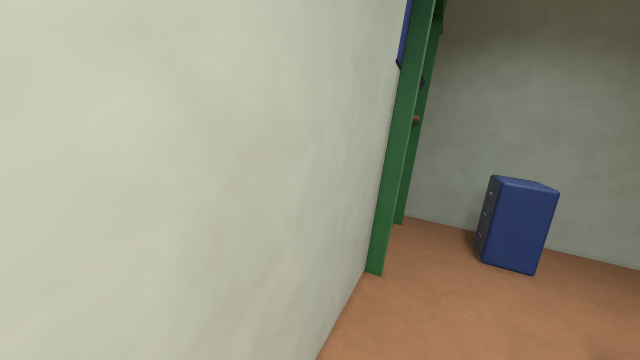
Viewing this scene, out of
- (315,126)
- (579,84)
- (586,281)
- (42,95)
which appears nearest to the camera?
(42,95)

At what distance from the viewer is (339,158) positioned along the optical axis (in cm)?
143.2

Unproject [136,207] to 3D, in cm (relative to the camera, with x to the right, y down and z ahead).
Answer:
(-30.7, 4.6, 46.3)

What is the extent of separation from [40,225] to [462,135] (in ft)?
17.22

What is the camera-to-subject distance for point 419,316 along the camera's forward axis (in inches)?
93.04

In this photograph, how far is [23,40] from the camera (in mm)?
304

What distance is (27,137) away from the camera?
323 mm

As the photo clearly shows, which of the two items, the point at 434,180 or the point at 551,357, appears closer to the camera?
the point at 551,357

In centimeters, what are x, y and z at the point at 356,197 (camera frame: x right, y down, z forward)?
(26.0, 12.5, 197.5)

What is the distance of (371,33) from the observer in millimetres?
1519

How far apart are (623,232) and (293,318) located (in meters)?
5.41

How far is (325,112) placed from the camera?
3.732 feet

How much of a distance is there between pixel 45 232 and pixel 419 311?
2643 mm

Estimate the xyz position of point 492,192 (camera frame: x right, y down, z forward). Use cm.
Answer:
(230.8, 16.7, 370.6)

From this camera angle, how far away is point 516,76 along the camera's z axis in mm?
4330

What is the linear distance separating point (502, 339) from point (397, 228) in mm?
2328

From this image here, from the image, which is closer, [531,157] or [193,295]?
[193,295]

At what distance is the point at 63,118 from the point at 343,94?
3.574 feet

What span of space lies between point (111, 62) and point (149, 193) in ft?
0.69

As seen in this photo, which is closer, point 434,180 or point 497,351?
point 497,351

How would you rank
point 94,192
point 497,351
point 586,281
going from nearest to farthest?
point 94,192
point 497,351
point 586,281

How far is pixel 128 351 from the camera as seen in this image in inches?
19.83

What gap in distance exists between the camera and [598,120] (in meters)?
4.03
